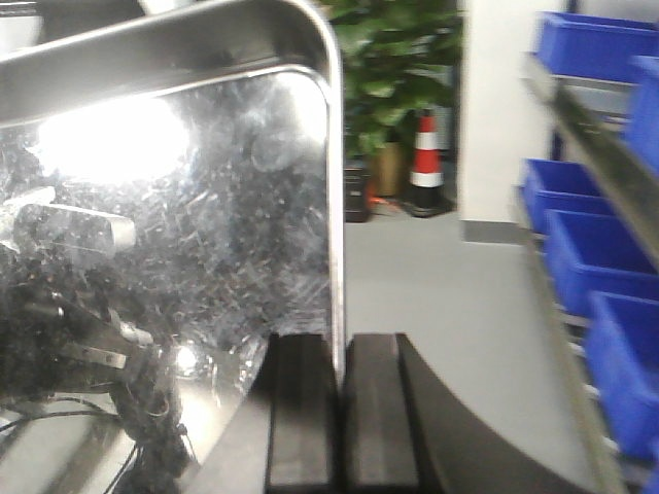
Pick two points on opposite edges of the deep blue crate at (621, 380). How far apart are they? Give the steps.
Physical span ≈ 33.5 cm
Opposite edges: (621, 295), (621, 451)
Span in the image = 451 - 295 = 156 px
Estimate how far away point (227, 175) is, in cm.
16.1
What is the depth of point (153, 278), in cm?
16.6
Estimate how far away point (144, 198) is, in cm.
16.9
